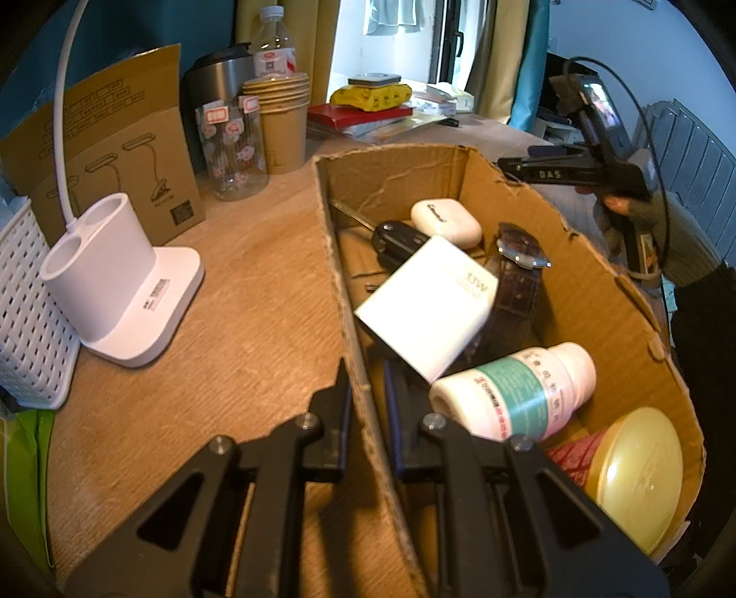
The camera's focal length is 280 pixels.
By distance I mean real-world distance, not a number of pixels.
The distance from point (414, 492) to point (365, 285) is 12.1 cm.
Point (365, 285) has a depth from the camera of 17.6 cm.
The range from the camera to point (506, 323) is 11.4 cm.
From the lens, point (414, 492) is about 9.9 cm away.
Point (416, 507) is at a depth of 9.4 cm.
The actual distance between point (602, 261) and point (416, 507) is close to 14.2 cm.
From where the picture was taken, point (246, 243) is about 21.0 cm away.
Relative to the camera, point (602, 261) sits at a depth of 10.0 cm.
